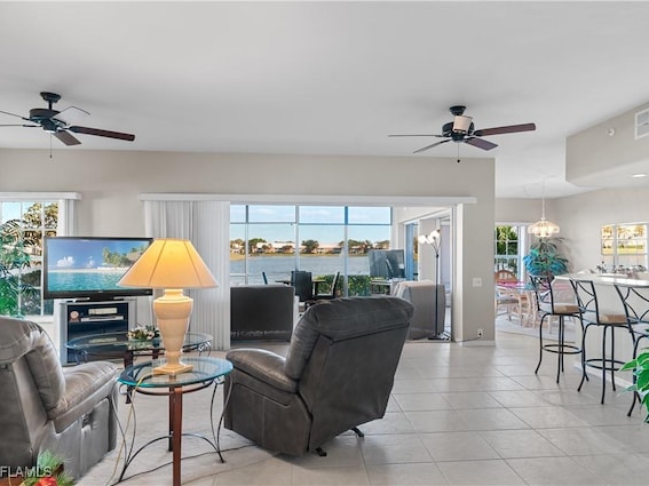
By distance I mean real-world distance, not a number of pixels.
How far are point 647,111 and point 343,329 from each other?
11.9ft

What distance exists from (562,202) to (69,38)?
11.4m

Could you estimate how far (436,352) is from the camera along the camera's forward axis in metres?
6.11

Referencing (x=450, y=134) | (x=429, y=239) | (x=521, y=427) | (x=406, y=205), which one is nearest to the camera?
(x=521, y=427)

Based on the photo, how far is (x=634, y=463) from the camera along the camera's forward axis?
113 inches

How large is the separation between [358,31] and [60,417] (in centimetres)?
285

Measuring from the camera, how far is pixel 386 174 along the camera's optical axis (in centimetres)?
658

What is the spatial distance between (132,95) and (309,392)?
3.08m

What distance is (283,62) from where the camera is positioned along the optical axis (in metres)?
3.33

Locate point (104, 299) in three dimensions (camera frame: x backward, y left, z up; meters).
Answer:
(-5.66, 2.73, -0.70)

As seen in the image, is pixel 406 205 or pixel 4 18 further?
pixel 406 205

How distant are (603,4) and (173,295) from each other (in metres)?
3.08

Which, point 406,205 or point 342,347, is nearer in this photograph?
point 342,347

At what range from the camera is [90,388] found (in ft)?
9.04

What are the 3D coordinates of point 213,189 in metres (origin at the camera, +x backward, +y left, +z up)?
(-6.36, 1.56, 0.76)

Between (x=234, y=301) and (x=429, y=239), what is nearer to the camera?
(x=234, y=301)

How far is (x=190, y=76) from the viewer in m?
3.63

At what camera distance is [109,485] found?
2.70 m

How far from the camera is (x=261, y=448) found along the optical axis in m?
3.16

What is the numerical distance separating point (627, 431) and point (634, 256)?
6.72m

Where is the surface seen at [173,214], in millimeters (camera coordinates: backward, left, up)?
(-6253, 2087, 396)

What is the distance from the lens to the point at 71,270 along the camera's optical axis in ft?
18.1

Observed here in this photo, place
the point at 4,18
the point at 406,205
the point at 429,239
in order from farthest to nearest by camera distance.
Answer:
the point at 429,239
the point at 406,205
the point at 4,18
